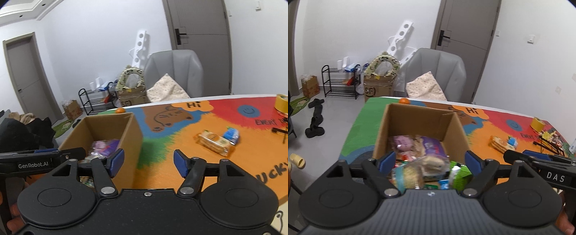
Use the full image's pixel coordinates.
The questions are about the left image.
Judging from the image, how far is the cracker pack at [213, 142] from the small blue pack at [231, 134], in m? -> 0.06
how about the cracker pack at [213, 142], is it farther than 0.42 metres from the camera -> no
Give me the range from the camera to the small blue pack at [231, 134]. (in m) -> 0.29
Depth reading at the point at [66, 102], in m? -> 2.31
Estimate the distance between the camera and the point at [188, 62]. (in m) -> 0.93
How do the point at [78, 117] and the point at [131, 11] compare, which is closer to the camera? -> point at [131, 11]
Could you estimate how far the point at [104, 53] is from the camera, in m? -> 1.82
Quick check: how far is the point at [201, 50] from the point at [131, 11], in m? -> 1.14
